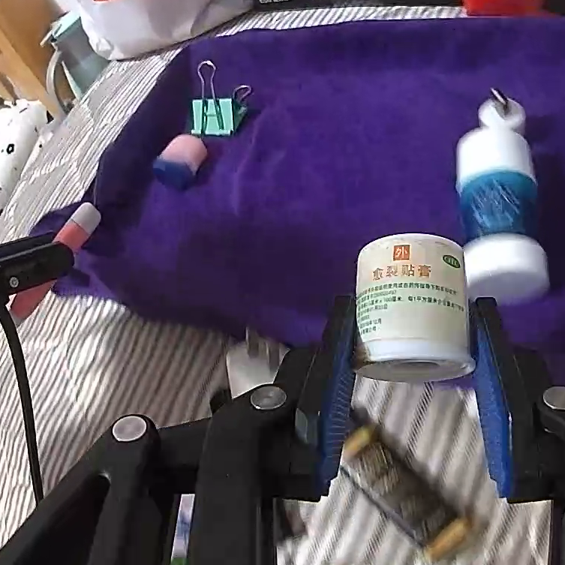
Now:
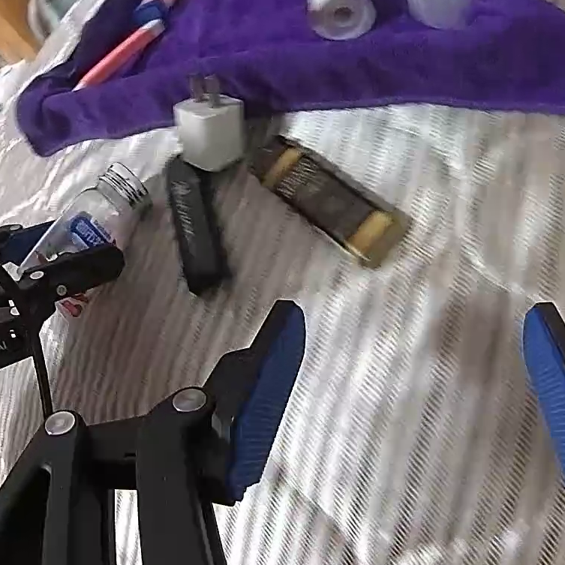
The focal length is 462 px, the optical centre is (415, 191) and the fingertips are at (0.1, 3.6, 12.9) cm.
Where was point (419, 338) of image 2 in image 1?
out of view
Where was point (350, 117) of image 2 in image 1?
[422, 395]
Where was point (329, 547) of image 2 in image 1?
out of view
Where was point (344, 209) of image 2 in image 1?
[423, 513]
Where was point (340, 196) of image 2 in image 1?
[417, 498]
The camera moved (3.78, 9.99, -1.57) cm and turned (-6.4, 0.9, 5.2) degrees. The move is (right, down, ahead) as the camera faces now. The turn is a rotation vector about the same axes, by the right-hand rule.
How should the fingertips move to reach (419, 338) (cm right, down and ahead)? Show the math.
Same point in image 1: out of view, so can't triangulate
Depth by eye ≈ 15.4 cm
Right of the camera ≈ 0.2 cm
Down from the camera ≈ 5.1 cm
Offset = (right, down, depth) − fingertips = (0.2, 5.1, 15.4) − (0.1, 3.6, 12.9) = (0.1, 1.5, 2.5) cm
Between the fingers? no
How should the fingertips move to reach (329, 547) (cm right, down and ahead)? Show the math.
Same point in image 1: out of view, so can't triangulate
Depth by eye ≈ 12.2 cm
Right of the camera ≈ -3.0 cm
Down from the camera ≈ 12.2 cm
Offset = (right, down, depth) − fingertips = (-3.0, 12.2, 12.2) − (0.1, 3.6, 12.9) = (-3.1, 8.6, -0.7) cm
Between the fingers? no
